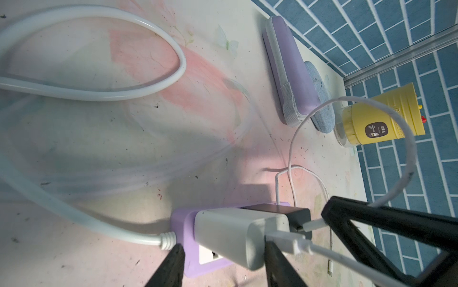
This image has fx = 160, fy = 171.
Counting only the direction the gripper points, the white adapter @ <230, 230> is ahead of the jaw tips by 6 mm.
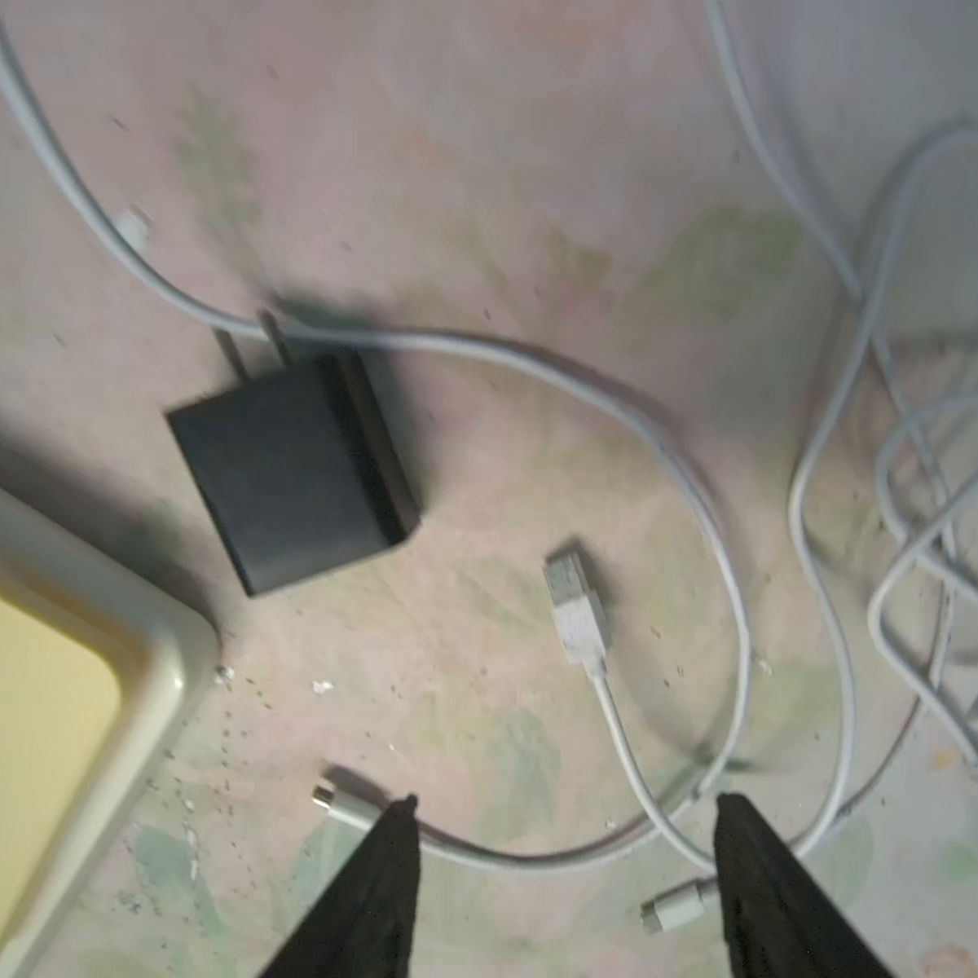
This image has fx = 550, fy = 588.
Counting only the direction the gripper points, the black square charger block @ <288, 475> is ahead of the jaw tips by 68 mm.
